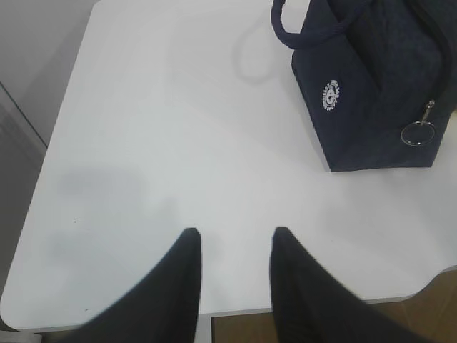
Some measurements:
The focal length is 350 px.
- How far ahead of the fingertips, along the approach axis, is the lunch bag at [371, 86]? Measure in cm.
- 22.6 centimetres.
- Across and up/down, how far is the lunch bag at [371, 86] from where the TCP is pointing? Measure in cm.
- Right: 12.7 centimetres, then up: 2.0 centimetres.
